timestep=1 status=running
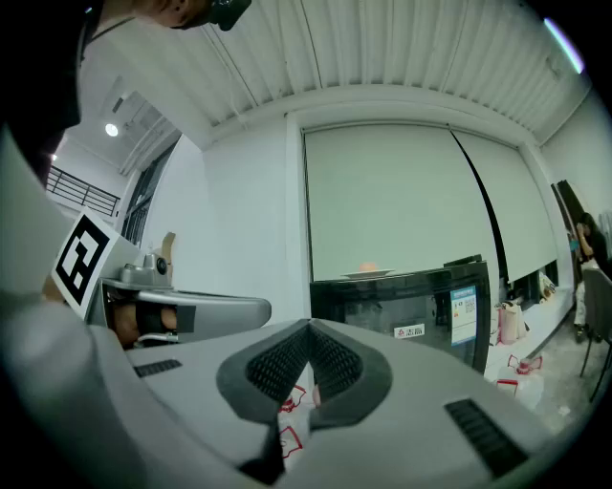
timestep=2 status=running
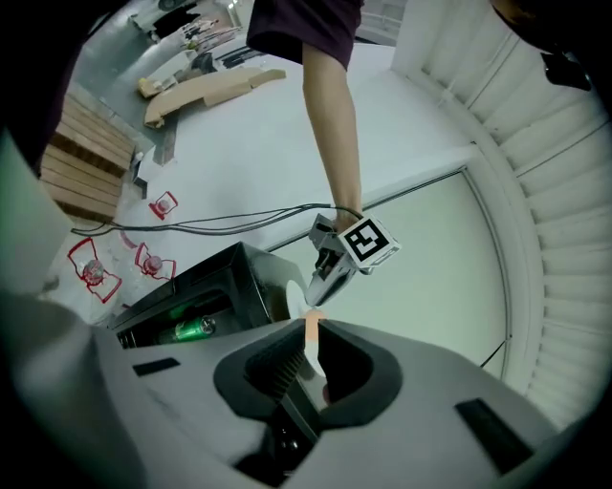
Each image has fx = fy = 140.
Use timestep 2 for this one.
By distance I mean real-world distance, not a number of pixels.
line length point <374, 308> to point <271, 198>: 881mm
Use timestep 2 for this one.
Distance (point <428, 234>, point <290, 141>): 1035mm
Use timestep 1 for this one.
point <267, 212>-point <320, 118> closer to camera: point <267, 212>
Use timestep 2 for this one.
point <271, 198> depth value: 742mm
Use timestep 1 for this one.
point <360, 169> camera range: 1120mm
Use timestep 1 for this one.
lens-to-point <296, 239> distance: 914mm
